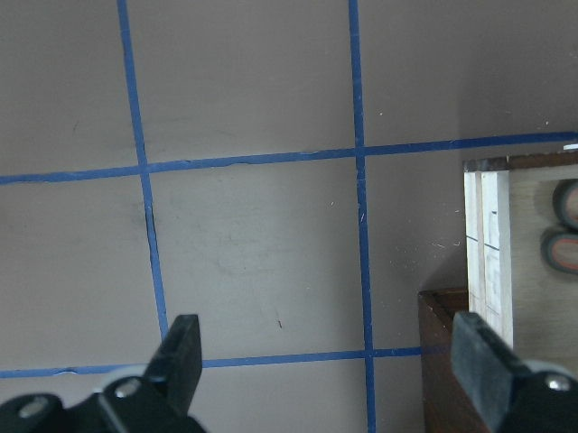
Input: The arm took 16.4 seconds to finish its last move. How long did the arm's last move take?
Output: 16.4 seconds
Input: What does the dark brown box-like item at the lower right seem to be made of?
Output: It seems to be made of wood.
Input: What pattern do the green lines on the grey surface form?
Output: The lines are blue, not green, and they form a grid of large rectangles.
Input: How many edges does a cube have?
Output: A cube has twelve edges.
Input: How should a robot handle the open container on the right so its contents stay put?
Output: Move it slowly and keep it level so that nothing inside slides or spills out.
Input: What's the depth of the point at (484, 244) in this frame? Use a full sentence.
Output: The distance between the lens and the point at (484, 244) is 12.6 inches.
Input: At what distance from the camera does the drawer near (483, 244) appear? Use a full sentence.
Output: The image puts the drawer near (483, 244) at a depth of 12.7 inches.
